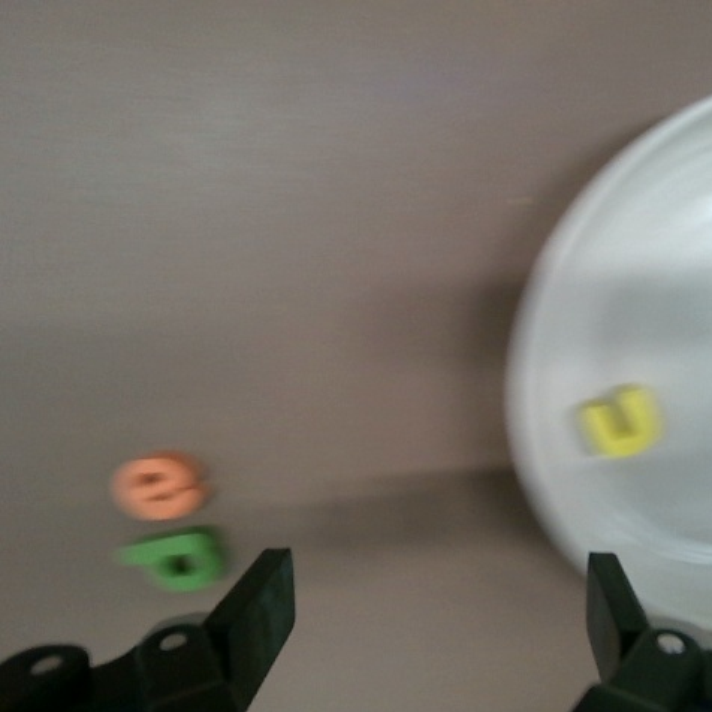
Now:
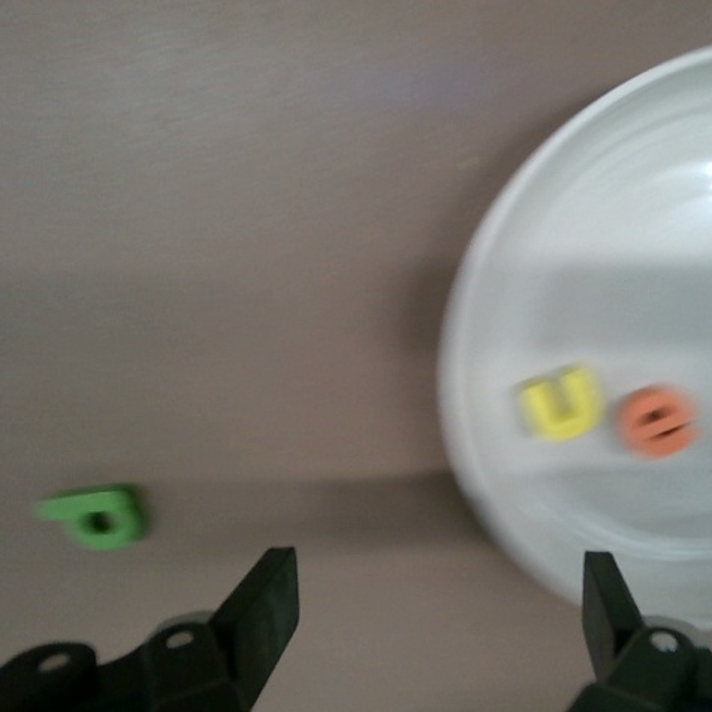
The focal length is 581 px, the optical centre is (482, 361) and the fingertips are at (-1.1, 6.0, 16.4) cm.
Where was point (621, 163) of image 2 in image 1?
[672, 188]
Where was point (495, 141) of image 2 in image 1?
[547, 176]
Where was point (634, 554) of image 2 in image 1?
[696, 562]
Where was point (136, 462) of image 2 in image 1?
[211, 501]
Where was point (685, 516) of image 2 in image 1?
out of view
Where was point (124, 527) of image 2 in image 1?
[205, 568]
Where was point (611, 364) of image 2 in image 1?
[668, 376]
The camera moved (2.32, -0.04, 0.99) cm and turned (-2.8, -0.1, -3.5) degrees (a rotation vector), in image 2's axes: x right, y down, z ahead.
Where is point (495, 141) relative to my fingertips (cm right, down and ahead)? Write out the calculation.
Same point in image 1: (547, 176)
Lens distortion: small
Without the rotation = (547, 176) rotated by (2.8, 0.1, 3.5) degrees = (561, 149)
Shift in x = 561 - 495 = 66 px
Pixels from centre = 561 - 482 = 79 px
Depth = (focal length * move right - pixels from centre * move ahead) / shift = (581 * 2.32 - 79 * 0.99) / 66 = (1347.92 - 78.21) / 66 = 1269.71 / 66 = 19.2 cm
Right of the camera = (x - centre x) * depth / focal length = (495 - 482) * 19.2 / 581 = 0.4 cm
Down from the camera = (y - centre y) * depth / focal length = (141 - 361) * 19.2 / 581 = -7.3 cm
Offset = (right, down, depth) - fingertips = (0.4, -7.3, 19.2) - (-1.1, 6.0, 16.4) = (1.5, -13.3, 2.8) cm
Between the fingers? no
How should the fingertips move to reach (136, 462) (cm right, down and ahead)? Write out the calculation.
Same point in image 1: (211, 501)
Lens distortion: small
Without the rotation = (211, 501) rotated by (2.8, 0.1, 3.5) degrees = (208, 455)
Shift in x = 208 - 136 = 72 px
Pixels from centre = 208 - 482 = -274 px
Depth = (focal length * move right - pixels from centre * move ahead) / shift = (581 * 2.32 - (-274) * 0.99) / 72 = (1347.92 - (-271.26)) / 72 = 1619.18 / 72 = 22.5 cm
Right of the camera = (x - centre x) * depth / focal length = (136 - 482) * 22.5 / 581 = -13.4 cm
Down from the camera = (y - centre y) * depth / focal length = (462 - 361) * 22.5 / 581 = 3.9 cm
Offset = (right, down, depth) - fingertips = (-13.4, 3.9, 22.5) - (-1.1, 6.0, 16.4) = (-12.3, -2.1, 6.1) cm
Between the fingers? no
